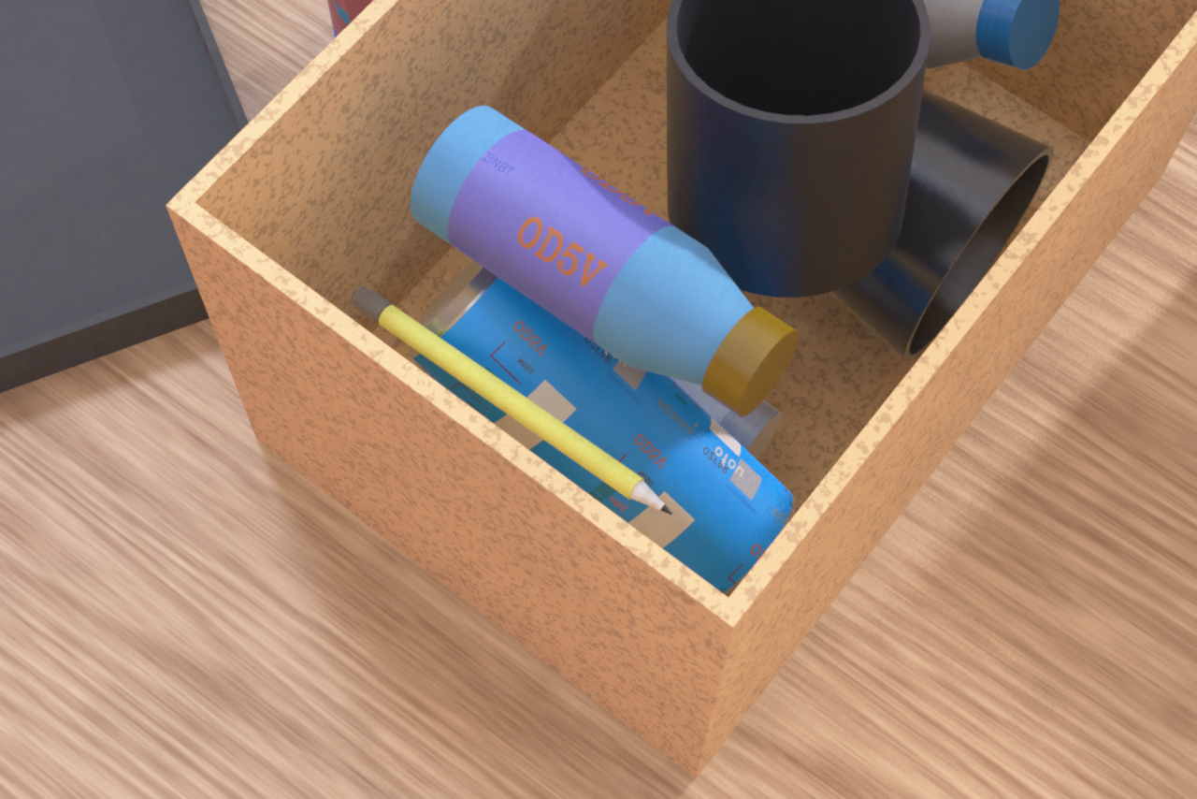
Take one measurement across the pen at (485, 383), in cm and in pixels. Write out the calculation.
Real span: about 12.4 cm
Edge pixels: (355, 292), (671, 513)
Span in pixels = sqrt((671 - 355)^2 + (513 - 292)^2) = 386 px
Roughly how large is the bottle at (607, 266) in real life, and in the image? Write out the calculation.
Real span: about 12.4 cm
Edge pixels: (431, 149), (778, 380)
Span in pixels = sqrt((778 - 431)^2 + (380 - 149)^2) = 417 px
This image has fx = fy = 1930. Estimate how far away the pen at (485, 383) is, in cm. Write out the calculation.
Distance from the camera = focal length * real span / span in pixels = 1930 * 12.4 / 386 = 62.0 cm
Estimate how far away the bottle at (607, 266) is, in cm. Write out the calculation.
Distance from the camera = focal length * real span / span in pixels = 1930 * 12.4 / 417 = 57.4 cm
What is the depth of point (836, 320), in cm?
72.1
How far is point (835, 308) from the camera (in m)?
0.72
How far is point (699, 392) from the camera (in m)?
0.66
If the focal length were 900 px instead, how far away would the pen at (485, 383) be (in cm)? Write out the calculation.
Distance from the camera = focal length * real span / span in pixels = 900 * 12.4 / 386 = 28.9 cm
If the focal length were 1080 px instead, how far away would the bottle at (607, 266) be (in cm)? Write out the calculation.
Distance from the camera = focal length * real span / span in pixels = 1080 * 12.4 / 417 = 32.1 cm
